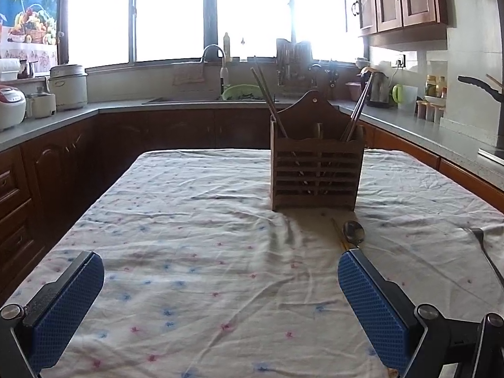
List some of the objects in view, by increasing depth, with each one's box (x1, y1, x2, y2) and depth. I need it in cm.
- metal spoon: [342, 220, 365, 247]; 34.9 cm
- wooden utensil holder: [270, 92, 365, 211]; 42.4 cm
- spice jar: [425, 74, 438, 97]; 120.3 cm
- electric kettle: [361, 71, 391, 108]; 152.4 cm
- white rice cooker: [49, 64, 87, 112]; 159.4 cm

